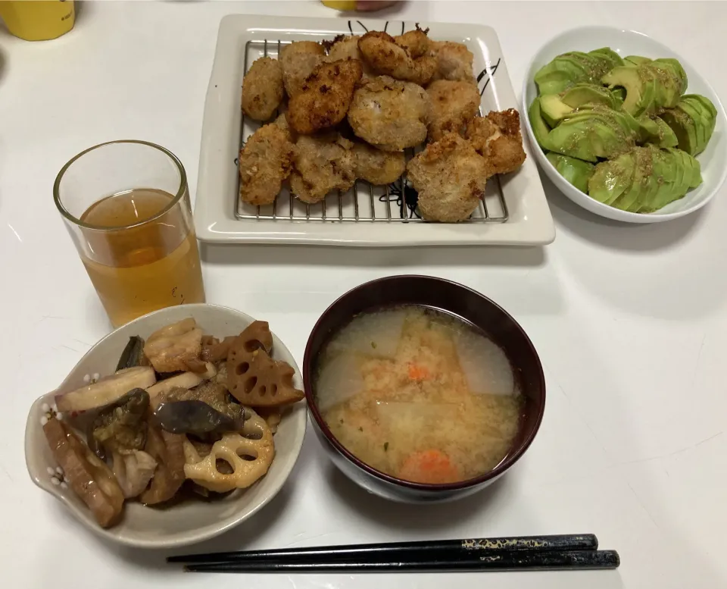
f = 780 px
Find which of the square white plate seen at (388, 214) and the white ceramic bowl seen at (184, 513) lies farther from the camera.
square white plate
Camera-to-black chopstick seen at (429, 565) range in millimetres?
400
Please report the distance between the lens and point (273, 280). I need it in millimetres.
513
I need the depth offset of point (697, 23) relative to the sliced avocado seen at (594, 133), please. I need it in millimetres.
198
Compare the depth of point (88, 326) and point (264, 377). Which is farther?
point (88, 326)
